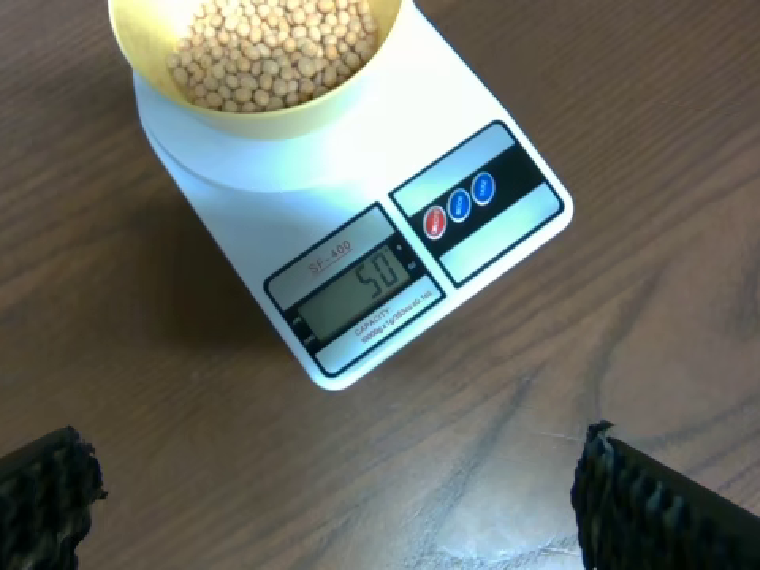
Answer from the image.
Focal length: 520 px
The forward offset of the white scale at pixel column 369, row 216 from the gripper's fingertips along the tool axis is 16.2 centimetres.
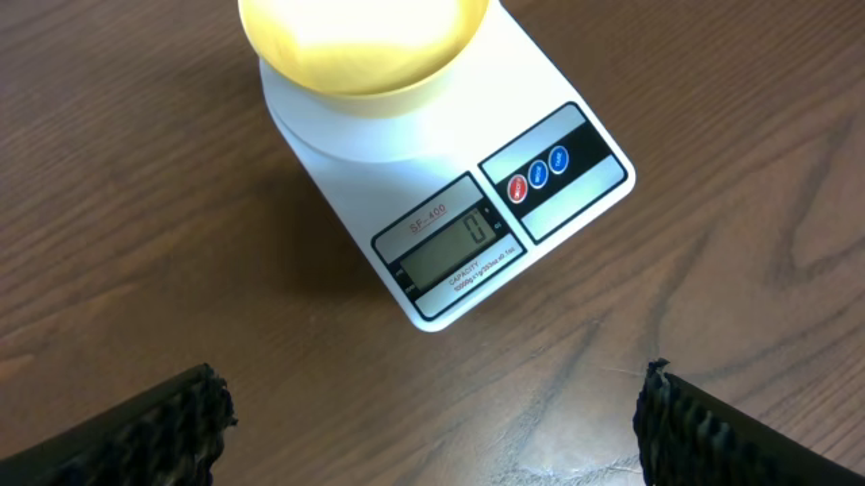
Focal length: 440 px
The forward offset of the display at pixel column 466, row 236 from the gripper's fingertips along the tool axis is 14.7 centimetres.
